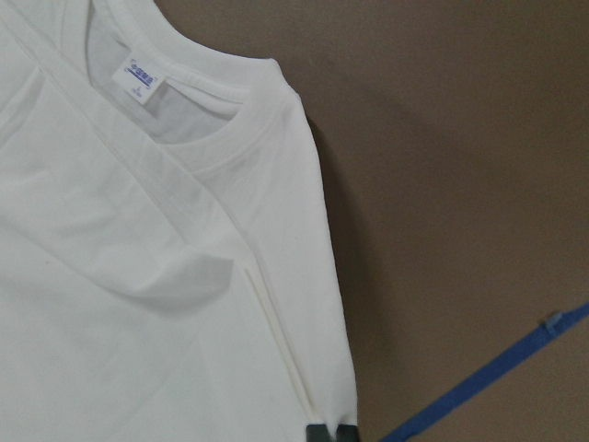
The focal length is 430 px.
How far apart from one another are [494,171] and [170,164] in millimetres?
199

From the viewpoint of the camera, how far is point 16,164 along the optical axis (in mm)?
315

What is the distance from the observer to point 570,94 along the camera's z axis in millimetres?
232

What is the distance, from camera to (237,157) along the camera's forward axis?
0.275 meters

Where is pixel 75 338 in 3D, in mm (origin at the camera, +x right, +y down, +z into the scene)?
(-162, 88, 314)

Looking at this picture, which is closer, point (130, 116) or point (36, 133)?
point (130, 116)

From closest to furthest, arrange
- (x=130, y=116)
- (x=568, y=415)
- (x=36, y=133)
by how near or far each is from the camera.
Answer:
1. (x=568, y=415)
2. (x=130, y=116)
3. (x=36, y=133)

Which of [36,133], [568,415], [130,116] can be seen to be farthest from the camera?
[36,133]

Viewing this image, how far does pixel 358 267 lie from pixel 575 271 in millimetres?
120

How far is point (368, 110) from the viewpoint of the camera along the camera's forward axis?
261 millimetres

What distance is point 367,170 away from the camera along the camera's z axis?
0.263 metres

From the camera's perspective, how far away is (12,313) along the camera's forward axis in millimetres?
325

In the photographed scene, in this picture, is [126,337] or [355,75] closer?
[355,75]

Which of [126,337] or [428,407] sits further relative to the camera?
[126,337]

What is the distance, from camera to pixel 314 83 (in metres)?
0.269

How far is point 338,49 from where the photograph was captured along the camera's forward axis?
0.264 meters

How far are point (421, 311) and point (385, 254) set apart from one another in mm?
41

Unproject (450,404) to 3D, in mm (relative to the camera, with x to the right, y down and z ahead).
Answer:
(95, 114, 261)

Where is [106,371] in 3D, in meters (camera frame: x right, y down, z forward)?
(-0.142, 0.114, 0.319)

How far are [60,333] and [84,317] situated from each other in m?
0.025

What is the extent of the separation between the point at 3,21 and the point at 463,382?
40.5cm

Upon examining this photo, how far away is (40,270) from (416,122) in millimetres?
282

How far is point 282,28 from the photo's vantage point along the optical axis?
0.272 metres
